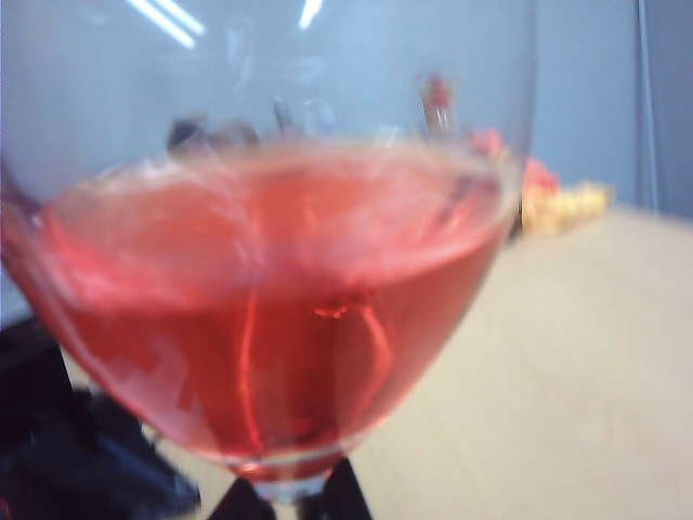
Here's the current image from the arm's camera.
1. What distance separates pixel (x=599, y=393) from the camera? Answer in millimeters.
446 mm
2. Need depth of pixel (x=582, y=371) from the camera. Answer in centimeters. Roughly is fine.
48 cm
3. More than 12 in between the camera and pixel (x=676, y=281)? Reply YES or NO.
YES
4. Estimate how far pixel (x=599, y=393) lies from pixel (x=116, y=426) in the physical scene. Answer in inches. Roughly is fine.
16 in
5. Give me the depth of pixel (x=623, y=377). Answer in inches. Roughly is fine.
18 in
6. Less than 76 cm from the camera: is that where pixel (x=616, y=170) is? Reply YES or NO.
NO
